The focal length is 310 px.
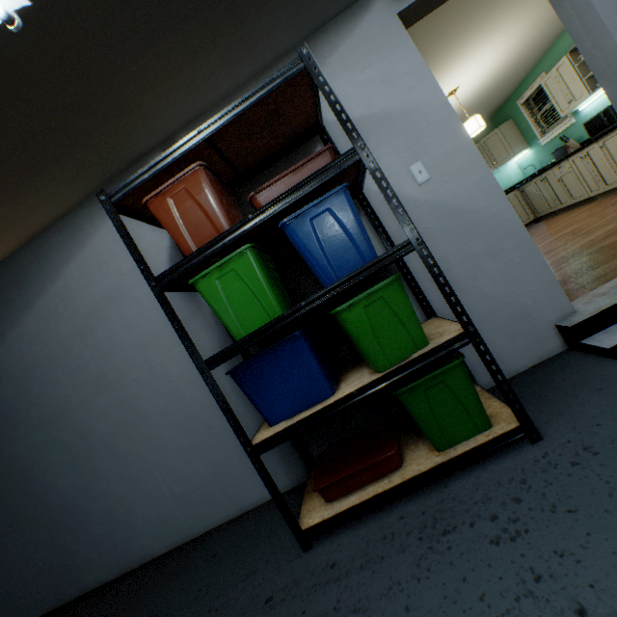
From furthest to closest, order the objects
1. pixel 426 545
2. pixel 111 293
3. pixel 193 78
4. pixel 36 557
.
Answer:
pixel 36 557 > pixel 111 293 > pixel 193 78 > pixel 426 545

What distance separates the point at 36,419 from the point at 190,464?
125cm

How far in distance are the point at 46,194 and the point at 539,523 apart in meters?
2.96

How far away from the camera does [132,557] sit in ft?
7.54

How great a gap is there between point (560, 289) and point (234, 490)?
2481mm

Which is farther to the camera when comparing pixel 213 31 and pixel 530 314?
pixel 530 314

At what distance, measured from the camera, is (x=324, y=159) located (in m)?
1.46

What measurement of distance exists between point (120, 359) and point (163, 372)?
0.34 metres

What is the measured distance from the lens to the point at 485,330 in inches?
75.3

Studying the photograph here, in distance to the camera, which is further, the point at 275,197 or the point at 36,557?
the point at 36,557

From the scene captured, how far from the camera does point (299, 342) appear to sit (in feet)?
4.89

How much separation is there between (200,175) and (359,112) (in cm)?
112

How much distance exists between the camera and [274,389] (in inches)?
61.3

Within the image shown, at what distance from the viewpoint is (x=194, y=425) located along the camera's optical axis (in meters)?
2.18

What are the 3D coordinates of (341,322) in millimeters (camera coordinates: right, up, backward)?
(155, -65, -1437)

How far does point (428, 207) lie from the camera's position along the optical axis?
6.28ft

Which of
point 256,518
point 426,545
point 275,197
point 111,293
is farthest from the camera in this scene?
point 111,293

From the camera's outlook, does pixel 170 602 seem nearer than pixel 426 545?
No

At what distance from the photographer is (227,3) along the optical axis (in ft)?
4.91

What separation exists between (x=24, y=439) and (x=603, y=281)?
4298 mm

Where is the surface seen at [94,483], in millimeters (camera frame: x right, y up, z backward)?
(-1593, -1305, -2301)

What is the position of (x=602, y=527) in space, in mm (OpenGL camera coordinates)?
(855, -639, -899)

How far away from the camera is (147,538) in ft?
7.46
